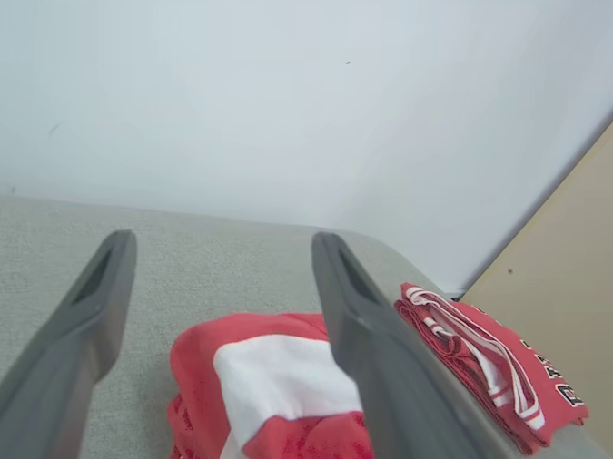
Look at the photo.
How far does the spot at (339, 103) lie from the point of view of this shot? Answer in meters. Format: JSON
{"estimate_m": 0.732}
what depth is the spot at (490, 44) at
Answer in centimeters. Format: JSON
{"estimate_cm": 86.4}
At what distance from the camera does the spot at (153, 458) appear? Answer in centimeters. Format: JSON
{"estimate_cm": 21.2}
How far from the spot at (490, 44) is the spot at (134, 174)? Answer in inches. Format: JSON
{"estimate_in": 26.7}
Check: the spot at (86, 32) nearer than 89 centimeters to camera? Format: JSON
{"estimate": true}
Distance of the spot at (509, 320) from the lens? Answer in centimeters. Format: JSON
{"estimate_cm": 134.9}
